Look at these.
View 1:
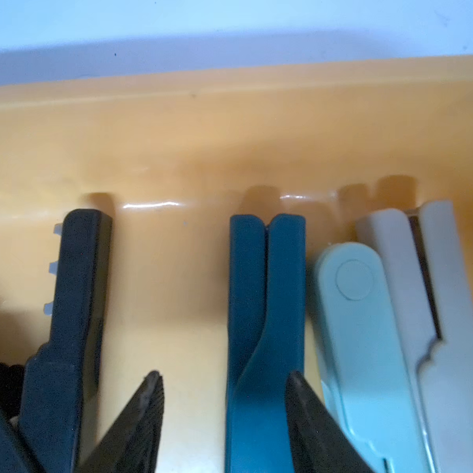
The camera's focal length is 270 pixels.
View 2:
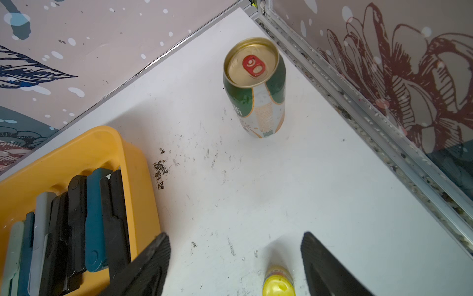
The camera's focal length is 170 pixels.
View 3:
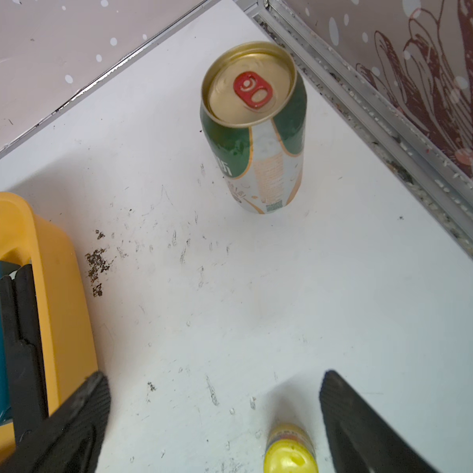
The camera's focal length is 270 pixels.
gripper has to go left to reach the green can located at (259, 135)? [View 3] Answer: Nope
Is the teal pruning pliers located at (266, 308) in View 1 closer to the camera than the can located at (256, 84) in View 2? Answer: Yep
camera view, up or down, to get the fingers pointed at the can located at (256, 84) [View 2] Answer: Up
